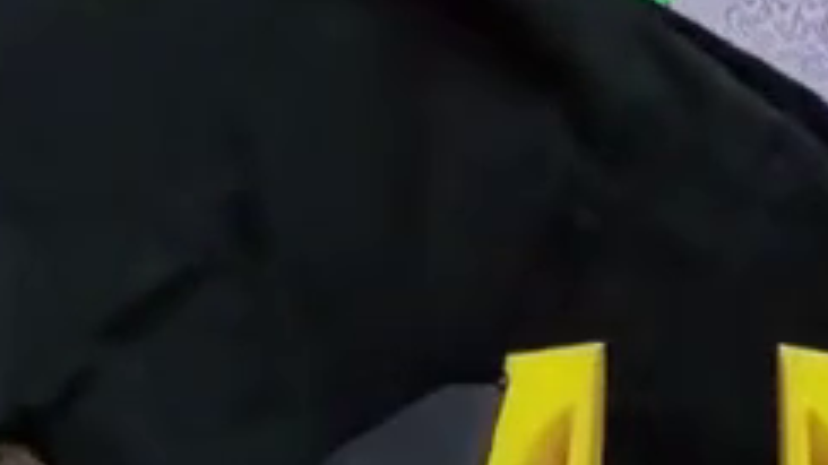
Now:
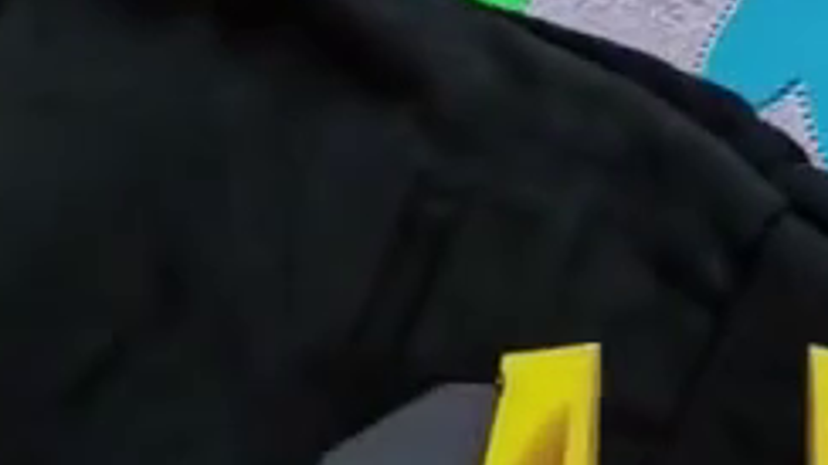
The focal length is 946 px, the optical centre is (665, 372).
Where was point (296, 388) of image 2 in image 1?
[409, 369]
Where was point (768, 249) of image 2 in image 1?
out of view
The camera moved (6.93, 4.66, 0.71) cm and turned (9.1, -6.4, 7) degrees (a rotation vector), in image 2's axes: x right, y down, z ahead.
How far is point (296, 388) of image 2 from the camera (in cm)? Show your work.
In image 1: (409, 369)
Lens distortion: too large to triangulate
Depth ≈ 27.6 cm
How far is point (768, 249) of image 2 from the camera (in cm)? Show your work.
In image 1: out of view, so can't triangulate
Depth ≈ 22.1 cm
